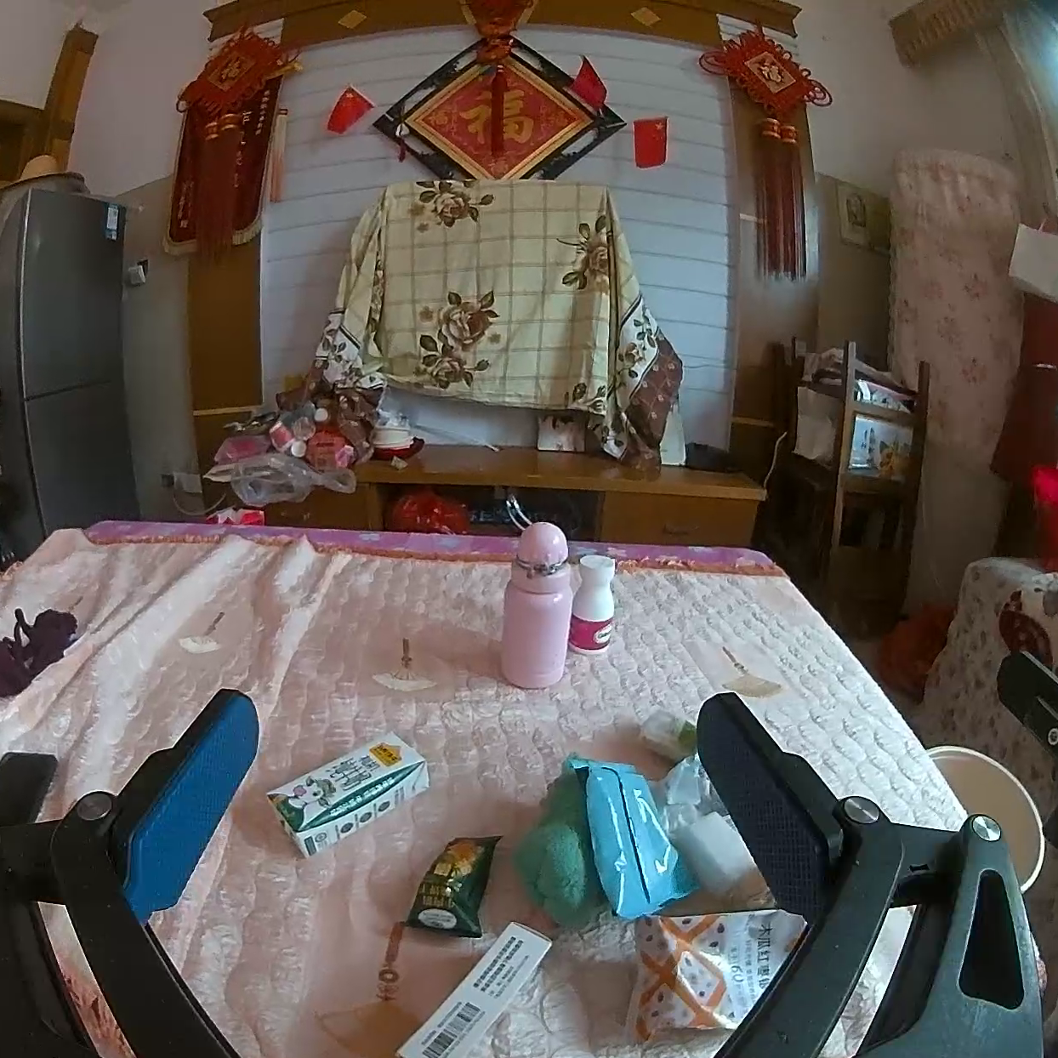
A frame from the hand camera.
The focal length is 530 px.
**Which direction should the blue pouch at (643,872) be pushed, toward the camera or away from the camera, so it ends up the same distance from the lens as the pink bottle at (538,595)?**
away from the camera

**Does the pink bottle at (538,595) miss out on being the more distant of it and the blue pouch from the lens?**
no

**A hand sweeping in sideways from the left side of the frame would come level with which one first, the blue pouch or the dark snack packet at (449,895)?**
the dark snack packet

**Between the claim that the blue pouch is further left than the dark snack packet at (449,895) and the claim that the dark snack packet at (449,895) is further left than the blue pouch, which is mistaken, the second claim or the first claim?**
the first claim

